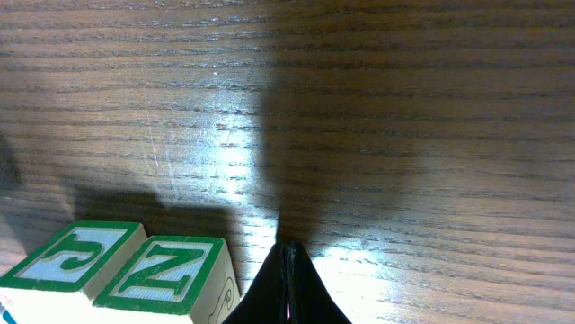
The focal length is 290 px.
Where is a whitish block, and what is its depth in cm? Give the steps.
Pixel: (172, 286)
Edge pixels: (113, 279), (234, 279)
Size in pixels = 234 - 113 = 121 px
Actual size ≈ 3.6 cm
Distance = focal length × actual size / size in pixels = 290 × 3.6 / 121 = 8.6 cm
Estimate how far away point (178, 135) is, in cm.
8.2
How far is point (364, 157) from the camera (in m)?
0.076
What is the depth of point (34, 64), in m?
0.080
